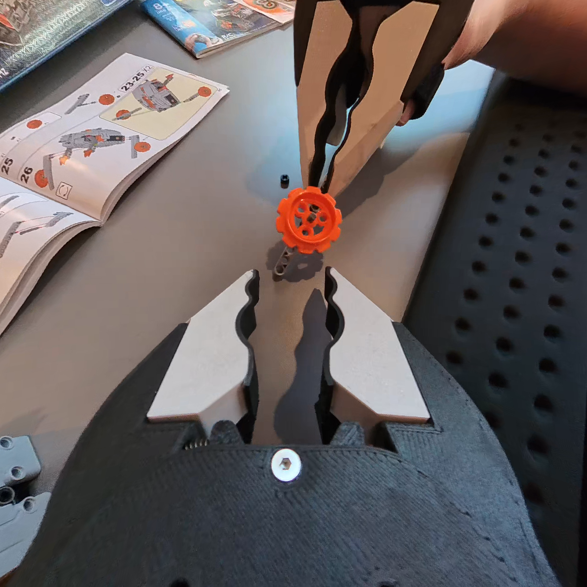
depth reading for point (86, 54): 26.0 cm.
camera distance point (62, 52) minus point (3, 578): 15.6 cm.
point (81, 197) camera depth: 18.4 cm.
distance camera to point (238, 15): 29.4 cm.
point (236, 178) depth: 20.6 cm.
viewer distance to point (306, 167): 15.5 cm.
